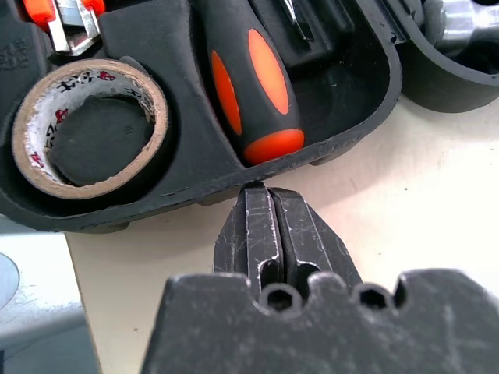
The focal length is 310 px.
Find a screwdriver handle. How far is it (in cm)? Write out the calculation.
Position in the image: (253, 89)
Endpoints: (214, 87), (284, 65)
Apparent size = √((284 − 214)² + (87 − 65)²) = 73 px
Actual size ≈ 2.6 cm
Depth = focal length × actual size ÷ apparent size = 310 × 2.6 ÷ 73 = 11.0 cm
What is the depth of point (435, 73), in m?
0.12
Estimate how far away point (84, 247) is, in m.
0.12
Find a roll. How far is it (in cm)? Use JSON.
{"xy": [90, 128], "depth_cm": 11.2}
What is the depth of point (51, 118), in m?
0.11
